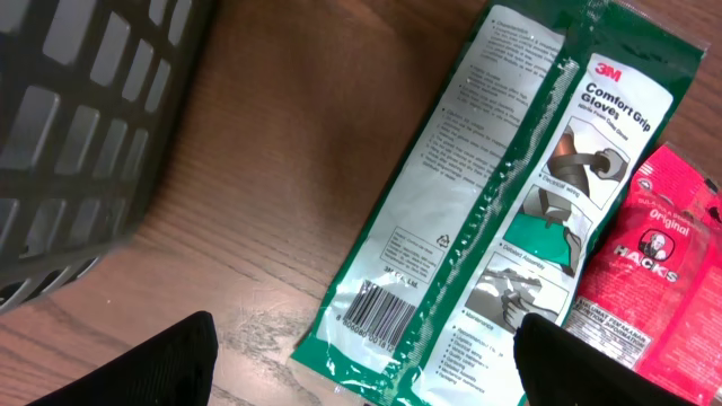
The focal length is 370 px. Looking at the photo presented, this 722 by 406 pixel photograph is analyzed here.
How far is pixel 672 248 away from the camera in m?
0.211

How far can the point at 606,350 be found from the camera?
212 mm

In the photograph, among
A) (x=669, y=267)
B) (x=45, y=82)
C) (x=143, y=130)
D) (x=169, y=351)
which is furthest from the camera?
(x=669, y=267)

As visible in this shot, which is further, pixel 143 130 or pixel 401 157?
pixel 401 157

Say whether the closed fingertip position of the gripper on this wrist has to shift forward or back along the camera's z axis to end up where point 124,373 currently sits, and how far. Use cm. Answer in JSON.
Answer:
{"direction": "back", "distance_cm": 3.1}

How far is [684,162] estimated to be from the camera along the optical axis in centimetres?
22.4

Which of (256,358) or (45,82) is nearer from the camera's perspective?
(45,82)

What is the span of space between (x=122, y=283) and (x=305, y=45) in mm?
190

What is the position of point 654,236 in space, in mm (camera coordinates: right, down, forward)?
(173, 17, 213)

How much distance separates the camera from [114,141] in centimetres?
16.5

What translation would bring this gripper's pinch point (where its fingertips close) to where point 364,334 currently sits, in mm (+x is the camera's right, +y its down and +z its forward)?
(4, 44, 127)

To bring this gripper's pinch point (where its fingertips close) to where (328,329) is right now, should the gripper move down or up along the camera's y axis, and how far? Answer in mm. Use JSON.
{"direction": "down", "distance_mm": 41}

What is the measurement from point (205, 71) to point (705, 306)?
330mm

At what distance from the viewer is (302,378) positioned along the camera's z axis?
9.17 inches

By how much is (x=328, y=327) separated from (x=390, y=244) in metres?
0.064

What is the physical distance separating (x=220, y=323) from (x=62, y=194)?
0.121 m

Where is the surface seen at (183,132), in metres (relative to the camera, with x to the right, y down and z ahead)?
(-0.112, -0.047, 0.230)

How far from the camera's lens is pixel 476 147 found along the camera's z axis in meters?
0.223

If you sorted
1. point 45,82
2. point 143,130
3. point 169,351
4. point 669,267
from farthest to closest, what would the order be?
1. point 669,267
2. point 143,130
3. point 45,82
4. point 169,351

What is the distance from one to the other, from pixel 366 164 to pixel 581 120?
133 mm

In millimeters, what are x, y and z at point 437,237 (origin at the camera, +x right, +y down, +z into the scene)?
(47, 19, 223)

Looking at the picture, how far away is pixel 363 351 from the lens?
222mm

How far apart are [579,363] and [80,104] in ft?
0.568

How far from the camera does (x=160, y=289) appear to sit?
9.03 inches

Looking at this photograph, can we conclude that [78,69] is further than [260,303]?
No

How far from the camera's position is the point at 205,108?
231mm

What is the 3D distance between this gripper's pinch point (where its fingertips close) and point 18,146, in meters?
0.121
